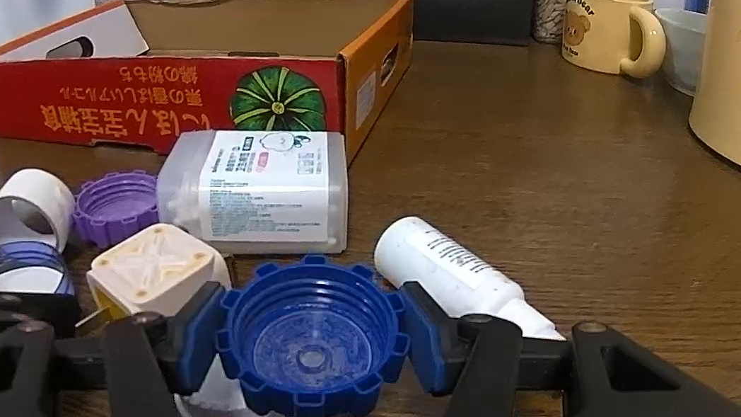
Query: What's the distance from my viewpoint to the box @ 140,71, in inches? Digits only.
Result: 12.3
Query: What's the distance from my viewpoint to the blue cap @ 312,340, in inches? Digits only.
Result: 5.2
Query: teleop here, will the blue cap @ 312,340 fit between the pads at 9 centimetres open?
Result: Yep.
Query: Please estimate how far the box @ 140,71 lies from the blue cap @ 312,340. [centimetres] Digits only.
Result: 23.5
